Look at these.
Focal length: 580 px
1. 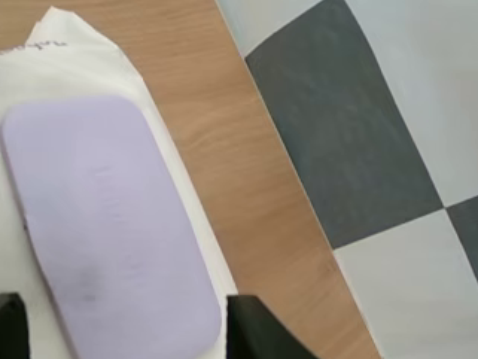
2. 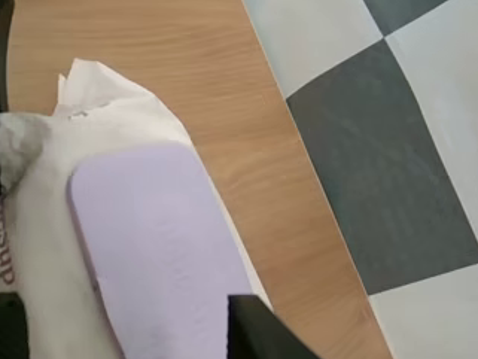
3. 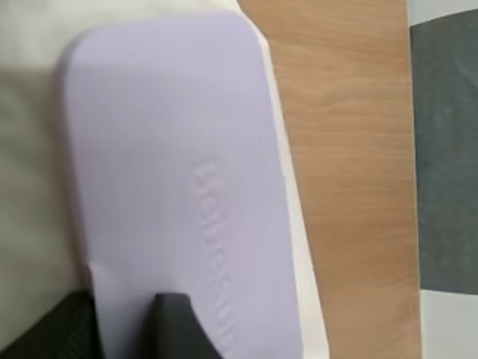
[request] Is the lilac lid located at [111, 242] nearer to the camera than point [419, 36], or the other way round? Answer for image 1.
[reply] the lilac lid located at [111, 242]
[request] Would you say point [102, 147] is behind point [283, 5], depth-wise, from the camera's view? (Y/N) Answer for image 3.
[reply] N
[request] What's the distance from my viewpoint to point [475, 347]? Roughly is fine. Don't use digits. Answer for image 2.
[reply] thirty-seven centimetres
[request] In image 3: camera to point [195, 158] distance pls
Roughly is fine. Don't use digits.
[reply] twelve centimetres
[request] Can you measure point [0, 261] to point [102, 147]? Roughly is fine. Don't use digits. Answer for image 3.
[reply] three centimetres
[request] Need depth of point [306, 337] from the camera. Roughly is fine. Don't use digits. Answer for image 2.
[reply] thirty-six centimetres
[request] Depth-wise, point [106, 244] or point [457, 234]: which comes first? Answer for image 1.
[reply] point [106, 244]
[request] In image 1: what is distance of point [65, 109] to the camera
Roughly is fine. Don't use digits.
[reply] twenty-two centimetres
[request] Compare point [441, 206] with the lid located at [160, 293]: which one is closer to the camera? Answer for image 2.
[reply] the lid located at [160, 293]
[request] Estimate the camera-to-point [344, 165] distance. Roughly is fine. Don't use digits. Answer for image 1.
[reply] forty centimetres
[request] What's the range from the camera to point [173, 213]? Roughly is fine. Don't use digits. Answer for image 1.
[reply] twenty-three centimetres
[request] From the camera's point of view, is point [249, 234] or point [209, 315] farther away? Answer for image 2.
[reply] point [249, 234]
